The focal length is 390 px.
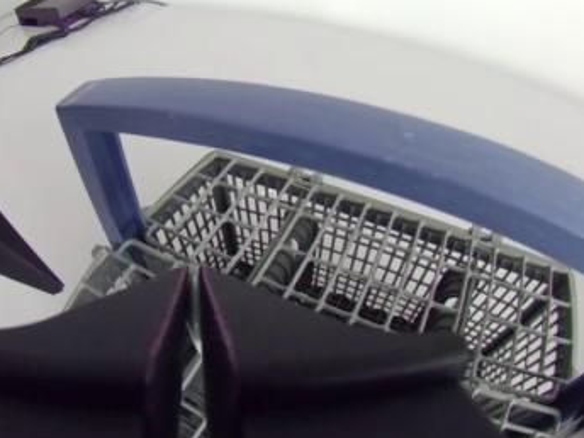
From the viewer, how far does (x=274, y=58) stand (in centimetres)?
52.2

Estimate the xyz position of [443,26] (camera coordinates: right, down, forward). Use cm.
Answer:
(25.2, -28.1, 51.3)

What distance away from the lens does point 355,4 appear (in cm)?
55.5

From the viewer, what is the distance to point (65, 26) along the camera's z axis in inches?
26.36

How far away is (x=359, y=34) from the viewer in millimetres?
571

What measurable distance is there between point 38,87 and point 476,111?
2.170 ft

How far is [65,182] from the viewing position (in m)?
0.37

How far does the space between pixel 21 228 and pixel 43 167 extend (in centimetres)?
9.5

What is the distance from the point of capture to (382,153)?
6.7 cm

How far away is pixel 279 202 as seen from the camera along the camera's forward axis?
189mm

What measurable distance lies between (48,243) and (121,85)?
11.45 inches

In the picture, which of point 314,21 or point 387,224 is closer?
point 387,224

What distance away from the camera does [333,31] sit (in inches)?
22.86

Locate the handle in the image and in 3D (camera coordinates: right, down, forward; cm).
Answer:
(384, 150), at (1.7, -1.2, 6.8)

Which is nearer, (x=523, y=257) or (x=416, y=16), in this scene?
(x=523, y=257)

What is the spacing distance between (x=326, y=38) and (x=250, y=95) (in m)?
0.55

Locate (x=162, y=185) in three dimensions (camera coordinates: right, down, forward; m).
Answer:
(-0.127, -0.032, 0.363)

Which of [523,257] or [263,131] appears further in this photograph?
[523,257]

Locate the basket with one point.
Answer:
(350,252)
